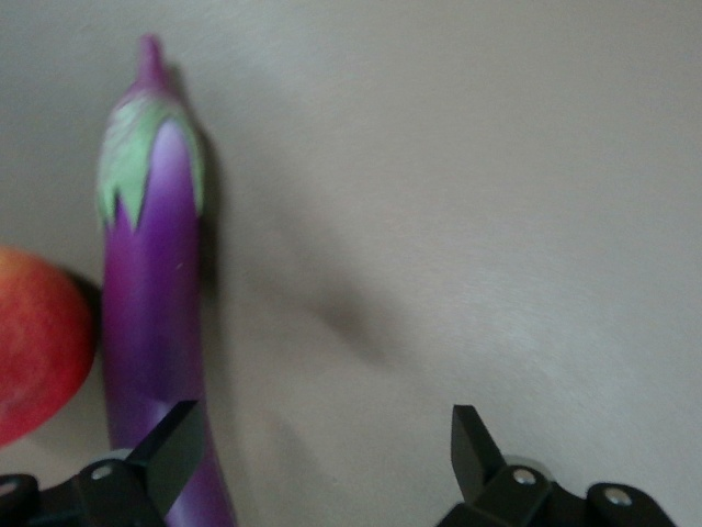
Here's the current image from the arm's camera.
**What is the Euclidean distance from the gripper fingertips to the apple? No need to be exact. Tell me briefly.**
Approximately 11 centimeters.

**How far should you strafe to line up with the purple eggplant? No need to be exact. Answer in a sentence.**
It comes to 6 centimeters to the left.

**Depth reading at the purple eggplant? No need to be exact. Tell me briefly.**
About 15 centimeters from the camera.

